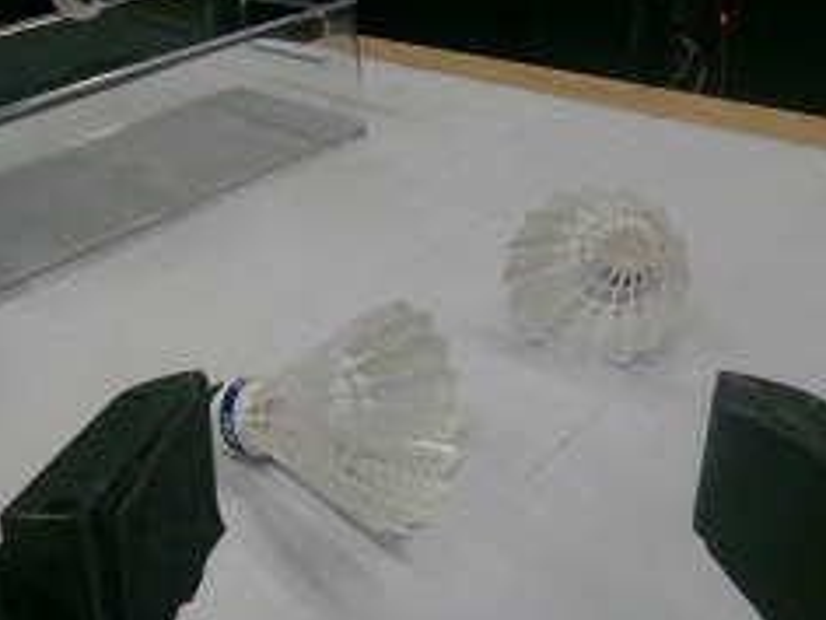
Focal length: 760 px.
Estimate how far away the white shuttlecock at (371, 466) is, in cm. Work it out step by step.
Physical span ≈ 6.0 cm
Opposite edges: (316, 355), (405, 534)
Span in the image = √((405 − 316)² + (534 − 355)²) = 200 px
Distance = focal length × physical span ÷ span in the image = 760 × 6.0 ÷ 200 = 22.8 cm
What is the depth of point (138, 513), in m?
0.073
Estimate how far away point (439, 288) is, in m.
0.321
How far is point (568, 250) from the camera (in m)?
0.261
